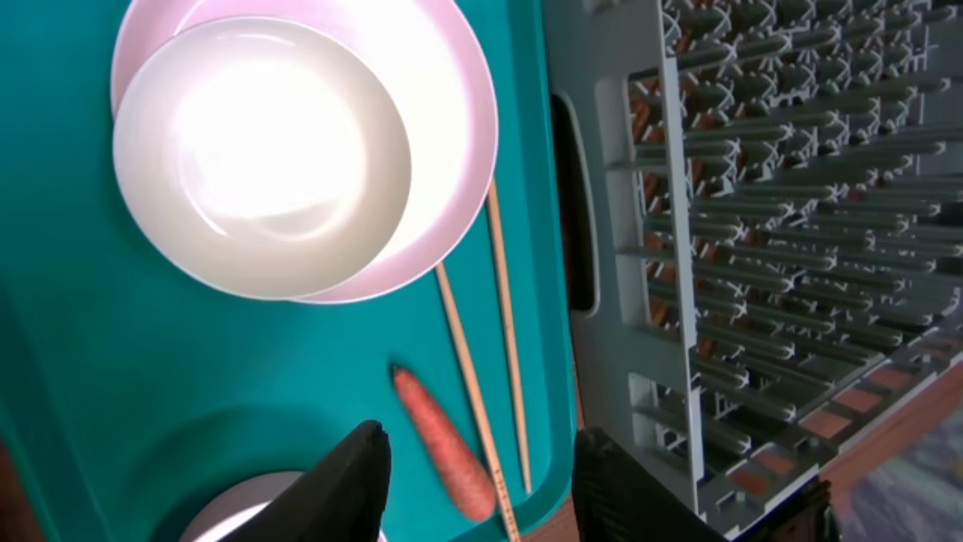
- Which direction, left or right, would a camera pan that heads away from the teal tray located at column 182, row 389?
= right
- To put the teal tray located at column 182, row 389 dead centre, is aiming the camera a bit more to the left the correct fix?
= yes
